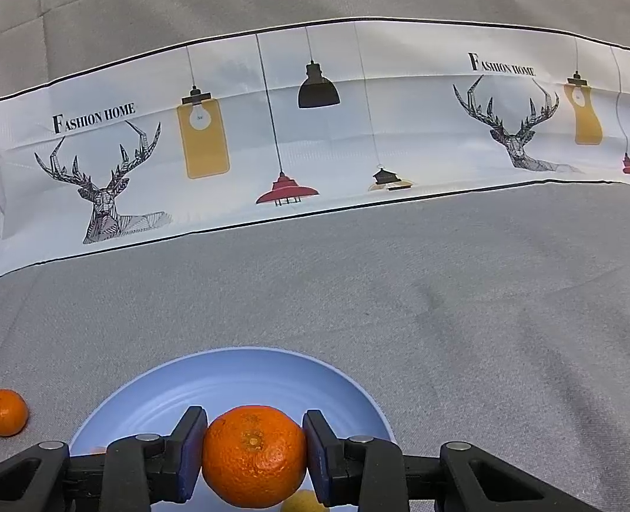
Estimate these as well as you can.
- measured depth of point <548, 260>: 399 mm
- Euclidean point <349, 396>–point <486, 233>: 278 mm
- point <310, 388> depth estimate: 276 mm
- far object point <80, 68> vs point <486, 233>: point <80, 68>
